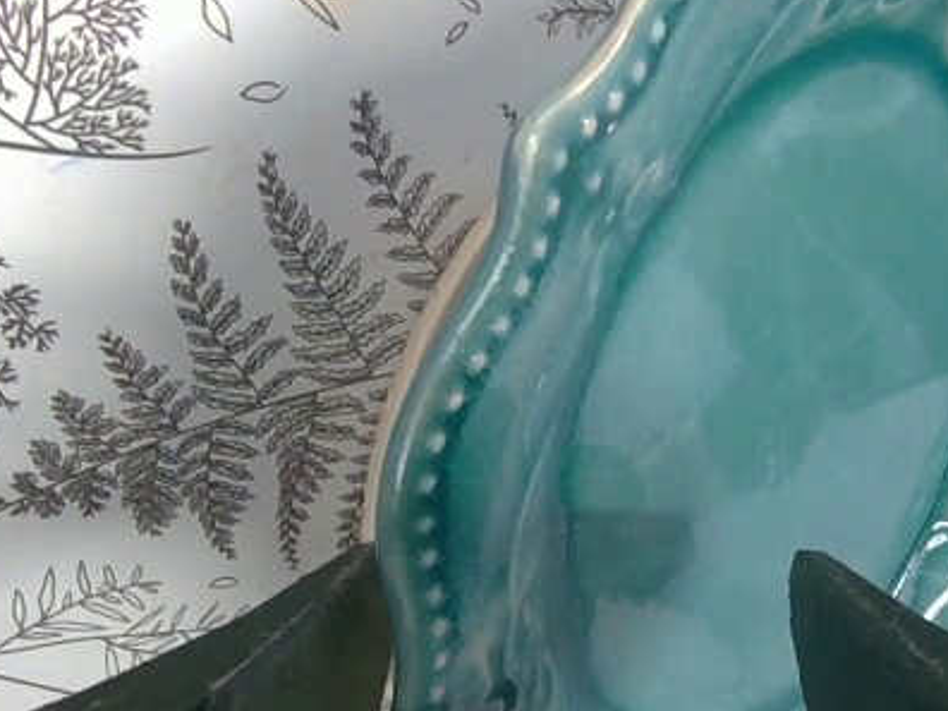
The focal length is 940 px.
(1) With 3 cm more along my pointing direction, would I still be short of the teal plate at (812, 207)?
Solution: yep
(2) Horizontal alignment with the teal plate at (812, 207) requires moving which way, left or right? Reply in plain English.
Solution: For the teal plate at (812, 207), it's right.
